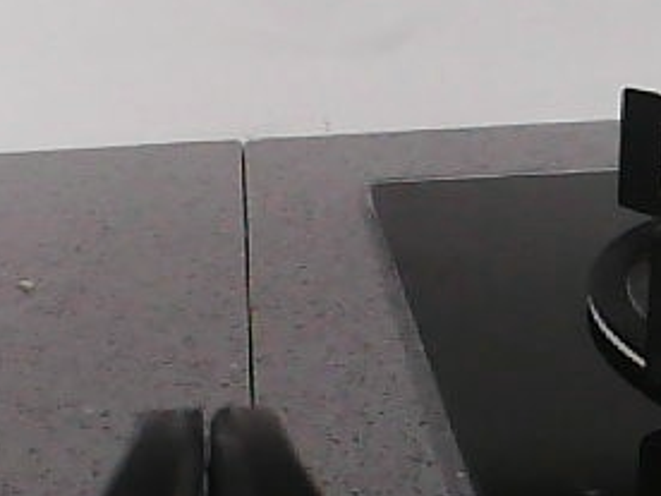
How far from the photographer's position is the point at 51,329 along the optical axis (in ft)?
1.425

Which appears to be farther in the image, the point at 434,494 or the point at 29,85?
the point at 29,85

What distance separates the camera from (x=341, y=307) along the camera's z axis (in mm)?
446

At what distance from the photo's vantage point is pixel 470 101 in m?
0.661

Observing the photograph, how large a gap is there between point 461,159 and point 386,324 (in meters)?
0.197

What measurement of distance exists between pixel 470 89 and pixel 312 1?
99mm

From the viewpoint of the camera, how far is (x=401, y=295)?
0.458m

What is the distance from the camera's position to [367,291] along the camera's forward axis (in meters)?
0.461

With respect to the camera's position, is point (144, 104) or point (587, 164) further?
point (144, 104)

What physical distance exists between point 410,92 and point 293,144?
0.233 feet

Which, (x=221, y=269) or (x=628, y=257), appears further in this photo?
(x=221, y=269)

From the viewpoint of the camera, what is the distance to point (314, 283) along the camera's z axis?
0.470 m

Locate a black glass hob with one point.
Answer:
(499, 384)

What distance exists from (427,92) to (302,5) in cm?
8.3

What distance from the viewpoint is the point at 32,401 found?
0.381 m

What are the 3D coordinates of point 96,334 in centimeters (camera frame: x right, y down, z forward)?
(-8.4, 3.1, 43.1)

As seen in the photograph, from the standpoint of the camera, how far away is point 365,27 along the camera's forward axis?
0.641 metres

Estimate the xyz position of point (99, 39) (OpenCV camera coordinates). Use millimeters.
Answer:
(-123, -112, 632)
